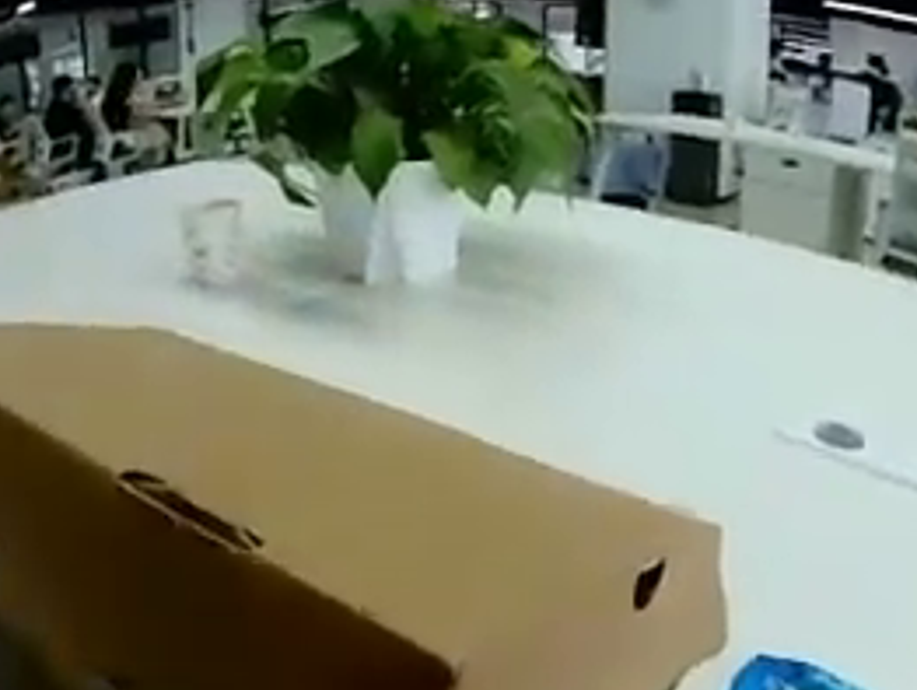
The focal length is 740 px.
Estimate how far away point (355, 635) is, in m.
0.10
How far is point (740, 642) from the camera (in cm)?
29.1
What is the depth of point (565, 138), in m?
0.63
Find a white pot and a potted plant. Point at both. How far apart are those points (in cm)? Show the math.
White pot: pixel (397, 236), depth ≈ 69.3 cm
Potted plant: pixel (397, 113), depth ≈ 59.8 cm
Difference across the image ≈ 8.7 cm
Depth difference = 69.3 - 59.8 = 9.5 cm
Total distance = sqrt(difference across the image^2 + depth difference^2) = sqrt(8.7^2 + 9.5^2) = 12.9 cm
